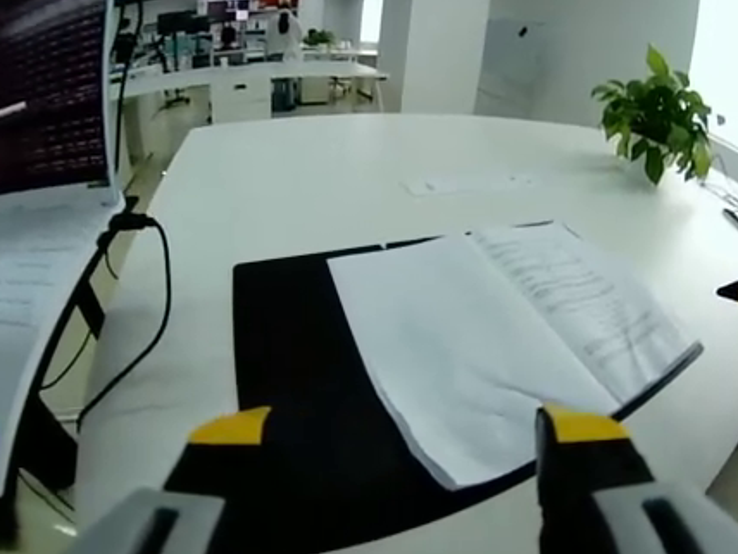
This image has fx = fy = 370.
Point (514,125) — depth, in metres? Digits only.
1.143
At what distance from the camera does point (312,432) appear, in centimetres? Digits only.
25.5
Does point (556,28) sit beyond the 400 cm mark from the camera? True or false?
False.
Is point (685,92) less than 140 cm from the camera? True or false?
True.
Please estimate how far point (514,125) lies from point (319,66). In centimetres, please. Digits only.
197.2
